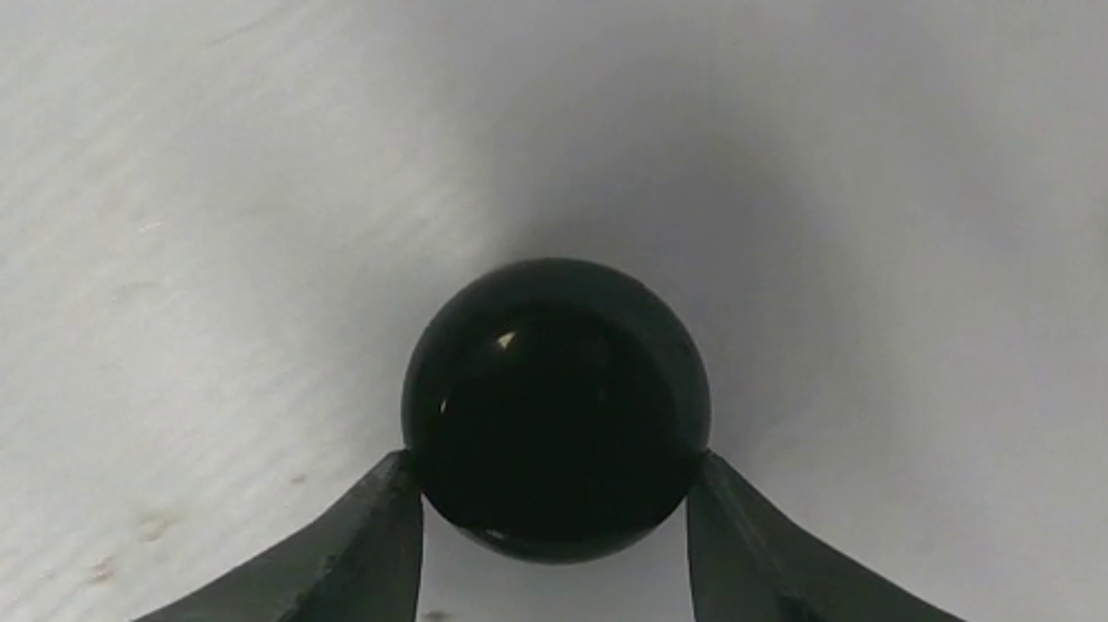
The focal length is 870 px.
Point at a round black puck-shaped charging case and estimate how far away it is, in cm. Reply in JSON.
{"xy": [556, 403], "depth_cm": 13.1}
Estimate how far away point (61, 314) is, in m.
0.148
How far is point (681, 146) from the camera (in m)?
0.144
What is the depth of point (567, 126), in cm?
14.3
